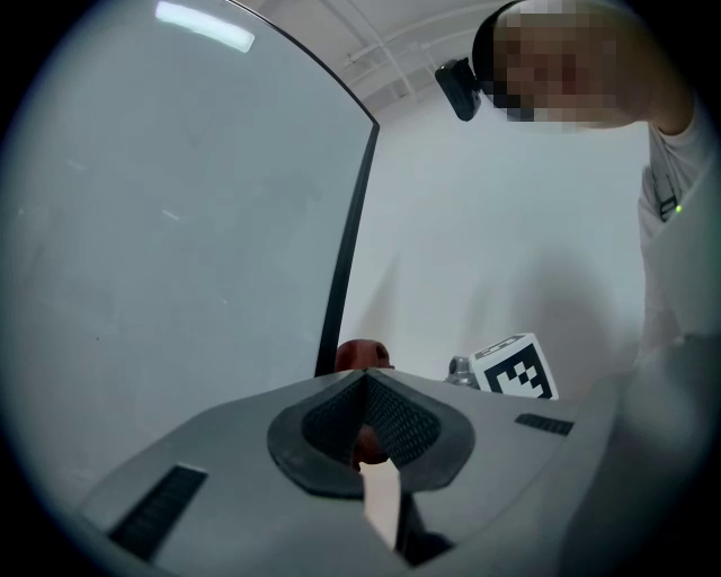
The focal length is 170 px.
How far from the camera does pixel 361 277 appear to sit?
58.4cm

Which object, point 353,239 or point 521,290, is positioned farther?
point 521,290

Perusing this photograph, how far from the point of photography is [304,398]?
0.07 meters

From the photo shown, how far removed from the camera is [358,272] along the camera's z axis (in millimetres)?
600

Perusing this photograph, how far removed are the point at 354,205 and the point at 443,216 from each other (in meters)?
0.40

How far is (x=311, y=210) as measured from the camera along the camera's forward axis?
0.15m

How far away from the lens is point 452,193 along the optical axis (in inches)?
19.29

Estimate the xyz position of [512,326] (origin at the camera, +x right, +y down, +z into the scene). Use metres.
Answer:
(0.313, 0.084, 0.285)

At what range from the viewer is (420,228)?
1.689 ft

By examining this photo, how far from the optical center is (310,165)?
0.15 meters

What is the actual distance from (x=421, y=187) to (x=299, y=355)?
68.4 centimetres

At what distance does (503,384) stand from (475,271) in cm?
34.3

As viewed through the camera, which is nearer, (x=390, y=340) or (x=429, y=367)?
(x=429, y=367)

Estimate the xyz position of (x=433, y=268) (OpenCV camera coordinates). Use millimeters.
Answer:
(191, -48, 442)

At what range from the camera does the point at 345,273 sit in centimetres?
17.5

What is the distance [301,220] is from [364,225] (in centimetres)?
57.8

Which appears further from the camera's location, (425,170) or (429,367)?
(425,170)
